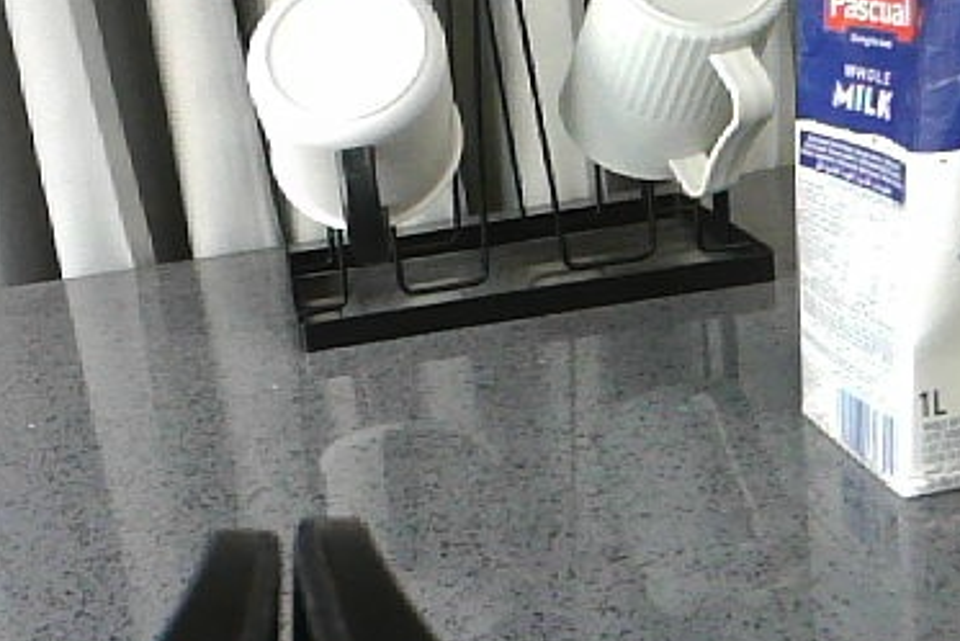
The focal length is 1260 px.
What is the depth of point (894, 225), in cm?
36.9
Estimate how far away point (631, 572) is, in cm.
36.8
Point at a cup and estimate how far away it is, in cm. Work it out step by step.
Pixel: (665, 99)
Endpoints: (584, 16), (768, 75)
Apparent size = √((768 - 584)² + (75 - 16)²) = 193 px
True size ≈ 8.3 cm
Distance = focal length × true size / apparent size = 1260 × 8.3 / 193 = 54.2 cm
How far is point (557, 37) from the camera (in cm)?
70.3
